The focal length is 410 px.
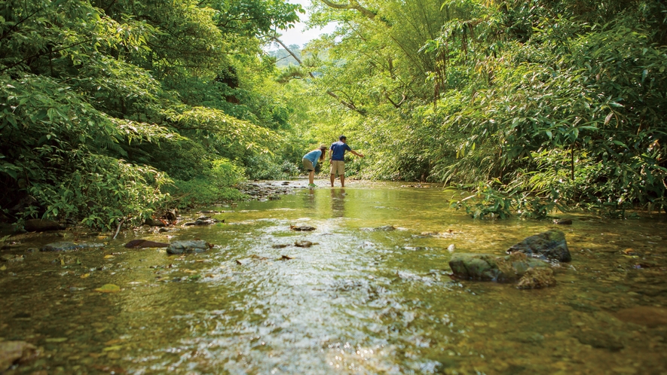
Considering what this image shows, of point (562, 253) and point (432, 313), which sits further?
point (562, 253)

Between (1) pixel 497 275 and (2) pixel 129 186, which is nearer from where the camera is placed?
(1) pixel 497 275

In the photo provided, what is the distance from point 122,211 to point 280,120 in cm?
1515

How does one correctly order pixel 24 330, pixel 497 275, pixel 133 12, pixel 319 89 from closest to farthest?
1. pixel 24 330
2. pixel 497 275
3. pixel 133 12
4. pixel 319 89

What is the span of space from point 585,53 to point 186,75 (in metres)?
8.29

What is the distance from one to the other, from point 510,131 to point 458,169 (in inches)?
317

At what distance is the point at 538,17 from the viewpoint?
7598mm

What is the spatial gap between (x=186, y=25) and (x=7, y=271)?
6.57m

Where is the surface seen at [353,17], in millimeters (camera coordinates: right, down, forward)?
(1090, -9105, 21734)

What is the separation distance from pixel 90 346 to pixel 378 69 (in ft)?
69.8

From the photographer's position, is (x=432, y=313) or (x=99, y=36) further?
(x=99, y=36)

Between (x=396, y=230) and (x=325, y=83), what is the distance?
1961 centimetres

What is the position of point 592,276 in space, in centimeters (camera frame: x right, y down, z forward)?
(166, 57, 260)

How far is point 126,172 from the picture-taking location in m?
4.64

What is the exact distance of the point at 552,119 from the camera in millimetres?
4227

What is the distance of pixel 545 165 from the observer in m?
6.68

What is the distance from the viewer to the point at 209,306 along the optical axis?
2123 millimetres

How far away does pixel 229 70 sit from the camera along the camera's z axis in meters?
14.9

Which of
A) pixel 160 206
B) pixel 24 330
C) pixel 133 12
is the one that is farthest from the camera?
pixel 133 12

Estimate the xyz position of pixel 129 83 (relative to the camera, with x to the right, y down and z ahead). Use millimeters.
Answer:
(-2596, -1327, 5156)

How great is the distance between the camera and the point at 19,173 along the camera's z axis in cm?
421

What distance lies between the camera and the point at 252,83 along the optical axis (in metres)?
19.3

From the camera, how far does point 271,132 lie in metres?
7.35
